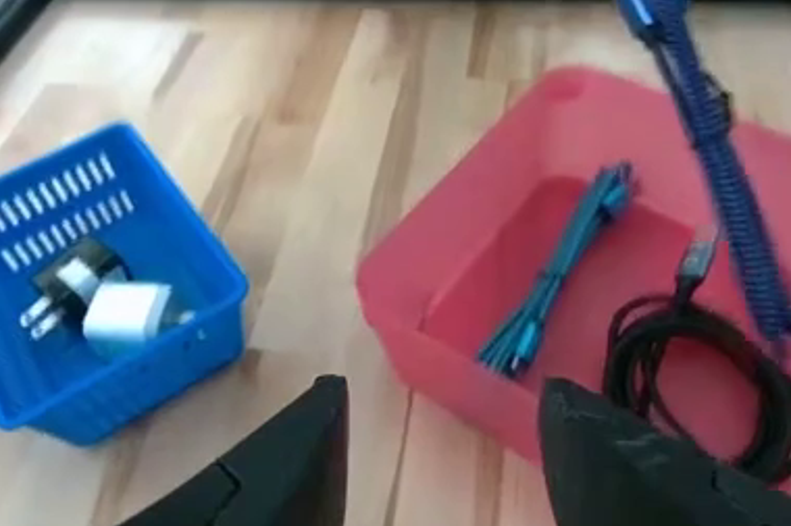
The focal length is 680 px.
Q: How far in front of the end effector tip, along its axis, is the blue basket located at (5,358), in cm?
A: 17.7
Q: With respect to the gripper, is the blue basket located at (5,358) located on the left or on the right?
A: left
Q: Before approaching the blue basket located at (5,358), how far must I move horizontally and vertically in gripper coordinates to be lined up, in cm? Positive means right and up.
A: [-18.2, -7.8]
